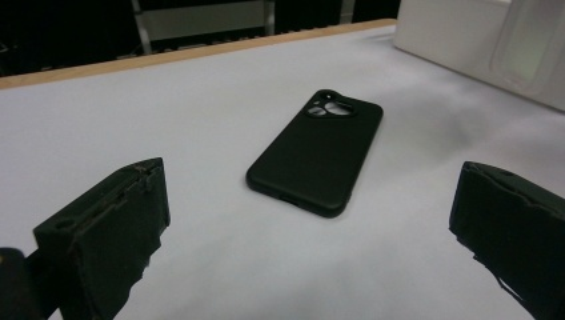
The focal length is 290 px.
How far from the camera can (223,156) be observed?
0.242 m

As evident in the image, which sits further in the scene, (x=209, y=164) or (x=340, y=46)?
(x=340, y=46)

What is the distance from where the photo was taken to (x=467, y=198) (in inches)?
3.32

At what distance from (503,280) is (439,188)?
162 millimetres

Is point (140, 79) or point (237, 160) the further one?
point (140, 79)

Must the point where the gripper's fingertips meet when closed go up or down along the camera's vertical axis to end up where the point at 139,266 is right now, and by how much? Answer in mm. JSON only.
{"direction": "down", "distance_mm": 20}

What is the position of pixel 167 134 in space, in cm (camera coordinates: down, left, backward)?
(-2.4, 10.5, -26.5)

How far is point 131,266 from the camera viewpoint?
0.228 ft

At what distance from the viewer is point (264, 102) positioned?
31.7 centimetres

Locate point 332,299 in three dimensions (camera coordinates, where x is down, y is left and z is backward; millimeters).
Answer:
(75, -27, -154)

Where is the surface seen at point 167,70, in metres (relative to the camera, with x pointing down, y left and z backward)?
(-0.116, 0.148, -0.373)

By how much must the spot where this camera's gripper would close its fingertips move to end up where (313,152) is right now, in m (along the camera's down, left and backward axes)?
(-0.012, -0.016, -0.122)

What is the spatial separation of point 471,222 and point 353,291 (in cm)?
9.3

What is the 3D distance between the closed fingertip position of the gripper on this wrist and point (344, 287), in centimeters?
8.3

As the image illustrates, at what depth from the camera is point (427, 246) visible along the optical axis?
182mm

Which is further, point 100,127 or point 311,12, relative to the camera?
point 311,12

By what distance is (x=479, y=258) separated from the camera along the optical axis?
81 millimetres

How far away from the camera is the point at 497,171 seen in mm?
80

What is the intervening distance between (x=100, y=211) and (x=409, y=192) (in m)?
0.208

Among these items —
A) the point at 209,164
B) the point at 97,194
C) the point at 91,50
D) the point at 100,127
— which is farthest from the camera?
the point at 91,50

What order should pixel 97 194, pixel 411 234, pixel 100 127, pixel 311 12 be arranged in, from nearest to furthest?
pixel 97 194 < pixel 411 234 < pixel 100 127 < pixel 311 12

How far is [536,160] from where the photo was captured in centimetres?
25.6

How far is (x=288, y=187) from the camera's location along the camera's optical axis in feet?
0.667

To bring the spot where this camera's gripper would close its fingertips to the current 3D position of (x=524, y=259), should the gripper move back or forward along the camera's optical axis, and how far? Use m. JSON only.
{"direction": "back", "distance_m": 0.044}

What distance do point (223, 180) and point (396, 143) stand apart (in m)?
0.161

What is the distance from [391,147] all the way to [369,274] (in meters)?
0.133

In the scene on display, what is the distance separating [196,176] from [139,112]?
0.120 m
